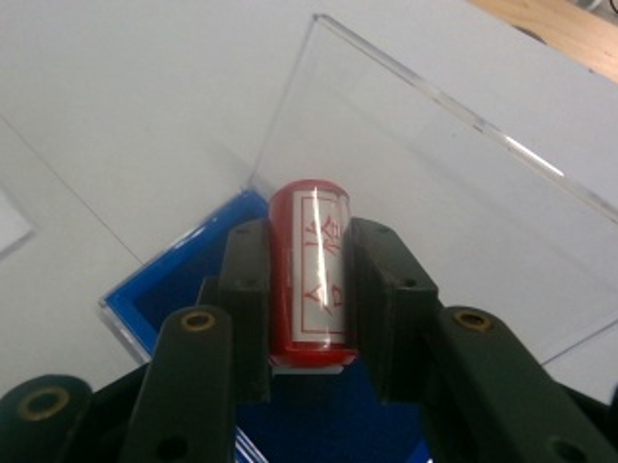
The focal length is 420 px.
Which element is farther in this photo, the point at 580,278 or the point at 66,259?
the point at 580,278

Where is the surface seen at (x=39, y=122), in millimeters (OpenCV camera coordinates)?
(-152, -62, 222)

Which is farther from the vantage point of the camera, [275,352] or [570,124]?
[570,124]

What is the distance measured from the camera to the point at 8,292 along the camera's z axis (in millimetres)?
176

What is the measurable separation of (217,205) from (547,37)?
0.970ft

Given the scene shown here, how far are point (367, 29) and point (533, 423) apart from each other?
29.1cm

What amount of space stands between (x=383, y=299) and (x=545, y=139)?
23.5cm

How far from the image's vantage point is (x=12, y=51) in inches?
9.64

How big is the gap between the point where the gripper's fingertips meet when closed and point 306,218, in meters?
0.020

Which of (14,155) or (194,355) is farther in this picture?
(14,155)

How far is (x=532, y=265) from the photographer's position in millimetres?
218

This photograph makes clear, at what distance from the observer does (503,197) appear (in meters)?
0.214

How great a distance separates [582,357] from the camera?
0.660 ft

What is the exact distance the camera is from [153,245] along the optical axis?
0.197 metres

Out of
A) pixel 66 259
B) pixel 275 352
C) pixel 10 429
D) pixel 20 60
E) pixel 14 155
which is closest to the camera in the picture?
pixel 10 429

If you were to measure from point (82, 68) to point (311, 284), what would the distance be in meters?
0.237

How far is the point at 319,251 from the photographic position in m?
0.092

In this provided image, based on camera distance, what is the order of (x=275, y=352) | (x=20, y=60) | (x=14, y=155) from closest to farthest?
1. (x=275, y=352)
2. (x=14, y=155)
3. (x=20, y=60)

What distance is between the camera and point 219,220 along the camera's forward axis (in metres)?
0.188

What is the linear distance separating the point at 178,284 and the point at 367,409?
3.56 inches

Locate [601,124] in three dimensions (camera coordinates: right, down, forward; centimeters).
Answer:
(18.0, -6.6, 27.5)

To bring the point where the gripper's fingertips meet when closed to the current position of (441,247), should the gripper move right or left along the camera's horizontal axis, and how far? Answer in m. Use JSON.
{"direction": "right", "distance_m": 0.066}

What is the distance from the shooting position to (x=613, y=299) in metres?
0.216

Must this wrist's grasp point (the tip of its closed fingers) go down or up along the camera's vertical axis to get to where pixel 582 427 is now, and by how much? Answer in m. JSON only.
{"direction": "down", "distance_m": 0.016}

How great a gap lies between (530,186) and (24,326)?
0.240 metres

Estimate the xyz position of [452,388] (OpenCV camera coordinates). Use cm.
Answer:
(2.1, 2.3, 6.3)

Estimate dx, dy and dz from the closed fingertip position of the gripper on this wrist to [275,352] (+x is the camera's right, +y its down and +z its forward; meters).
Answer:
(-0.006, 0.019, -0.026)
